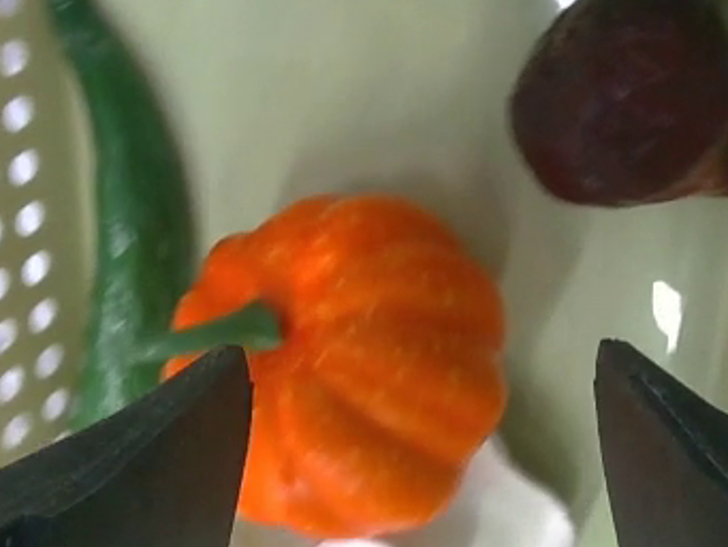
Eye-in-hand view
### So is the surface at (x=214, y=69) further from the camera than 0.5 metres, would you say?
No.

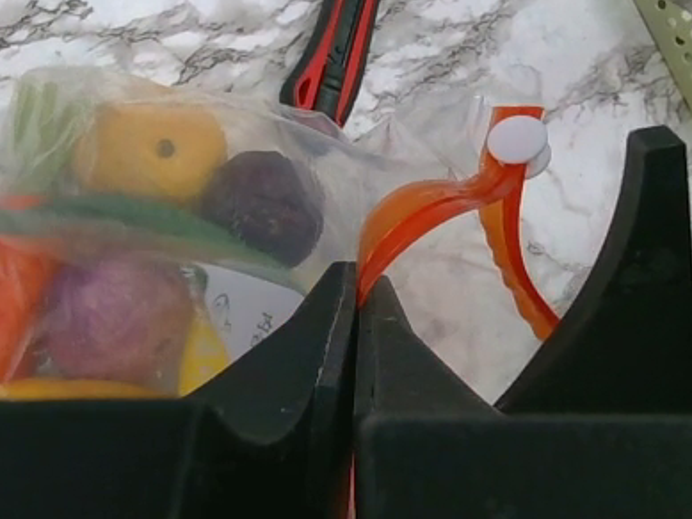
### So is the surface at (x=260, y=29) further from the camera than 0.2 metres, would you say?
Yes.

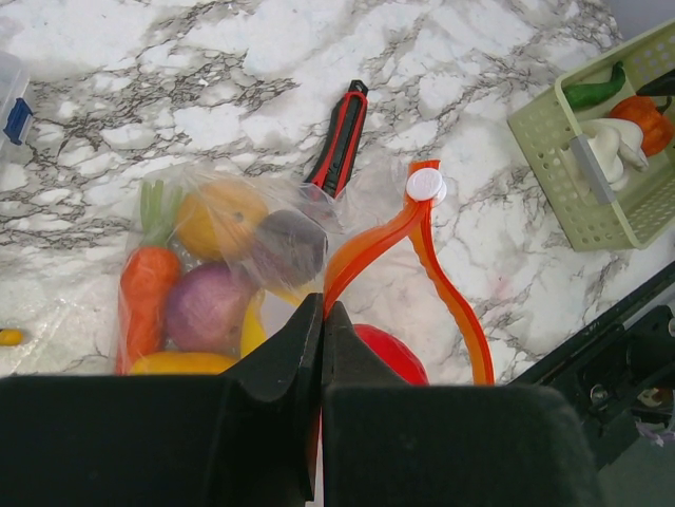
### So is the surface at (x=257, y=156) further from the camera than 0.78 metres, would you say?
No.

